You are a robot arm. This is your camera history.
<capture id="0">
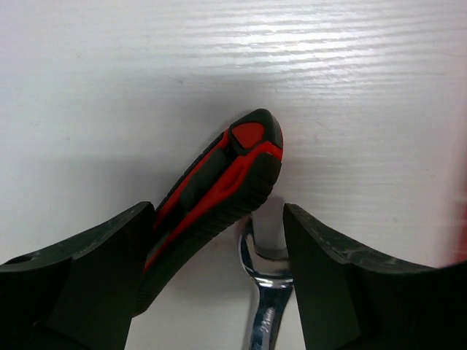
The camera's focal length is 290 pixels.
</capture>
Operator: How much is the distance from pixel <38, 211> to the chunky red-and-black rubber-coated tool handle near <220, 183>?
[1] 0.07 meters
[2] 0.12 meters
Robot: 2
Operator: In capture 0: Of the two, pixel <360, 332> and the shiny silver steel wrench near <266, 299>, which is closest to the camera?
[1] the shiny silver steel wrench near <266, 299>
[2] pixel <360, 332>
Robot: 2
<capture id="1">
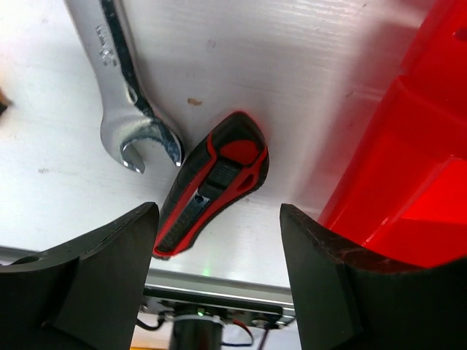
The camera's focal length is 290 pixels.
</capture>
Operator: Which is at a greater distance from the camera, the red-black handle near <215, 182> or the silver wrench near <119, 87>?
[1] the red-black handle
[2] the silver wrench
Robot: 1
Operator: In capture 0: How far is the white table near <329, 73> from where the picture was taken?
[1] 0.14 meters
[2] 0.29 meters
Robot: 1
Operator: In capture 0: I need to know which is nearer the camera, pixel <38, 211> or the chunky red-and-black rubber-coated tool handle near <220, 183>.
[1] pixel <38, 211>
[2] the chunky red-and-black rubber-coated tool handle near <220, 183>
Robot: 2
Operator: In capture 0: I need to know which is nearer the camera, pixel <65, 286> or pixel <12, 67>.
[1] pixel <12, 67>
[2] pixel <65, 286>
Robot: 2
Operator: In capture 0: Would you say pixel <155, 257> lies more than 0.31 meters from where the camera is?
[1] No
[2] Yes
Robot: 1
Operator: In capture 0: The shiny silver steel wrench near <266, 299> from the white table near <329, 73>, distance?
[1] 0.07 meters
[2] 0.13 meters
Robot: 2
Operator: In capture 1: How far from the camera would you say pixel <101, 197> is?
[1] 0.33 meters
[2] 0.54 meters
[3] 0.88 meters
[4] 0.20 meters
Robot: 4
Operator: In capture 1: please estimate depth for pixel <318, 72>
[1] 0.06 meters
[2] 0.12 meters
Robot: 2
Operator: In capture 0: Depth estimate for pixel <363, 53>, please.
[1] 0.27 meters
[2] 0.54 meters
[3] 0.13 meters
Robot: 3
